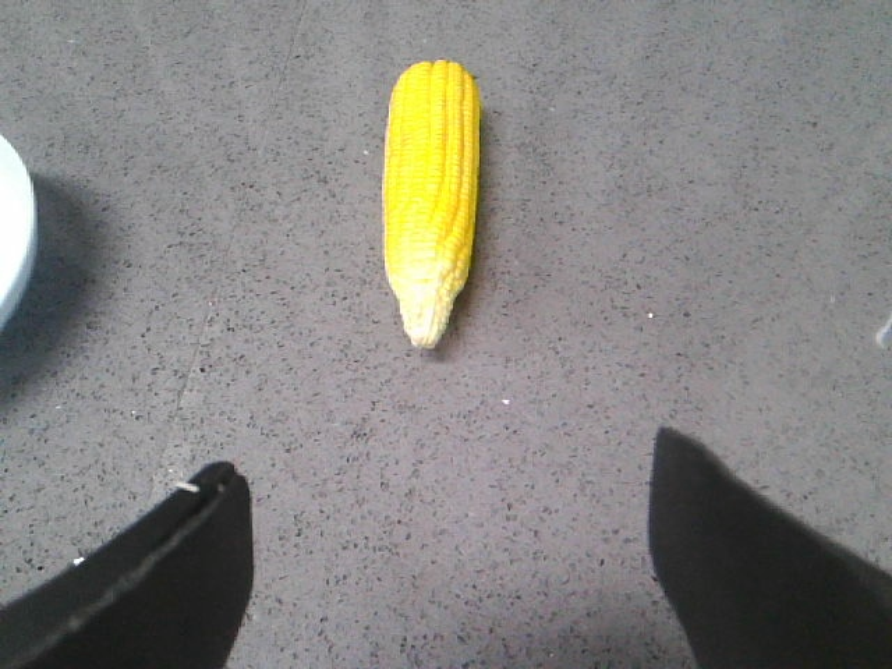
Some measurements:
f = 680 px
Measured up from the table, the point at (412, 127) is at 4.4 cm.
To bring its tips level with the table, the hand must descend 16.3 cm.
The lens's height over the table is 27.7 cm.
